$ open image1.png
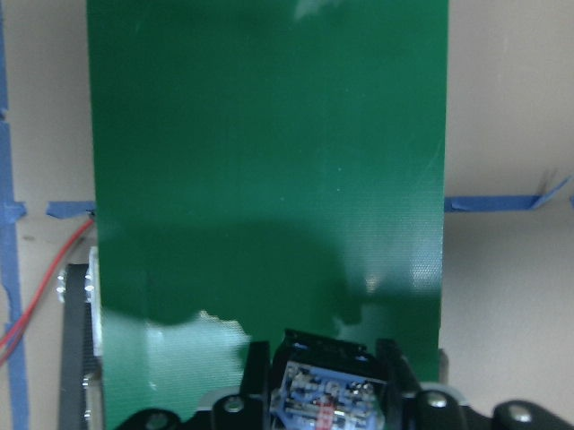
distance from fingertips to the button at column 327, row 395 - 2.3 cm
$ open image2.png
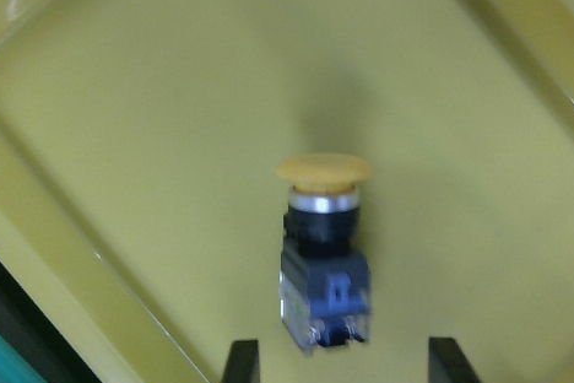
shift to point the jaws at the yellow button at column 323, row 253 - left: 0.3 cm and up: 1.6 cm
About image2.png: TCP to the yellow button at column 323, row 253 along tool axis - 7.6 cm
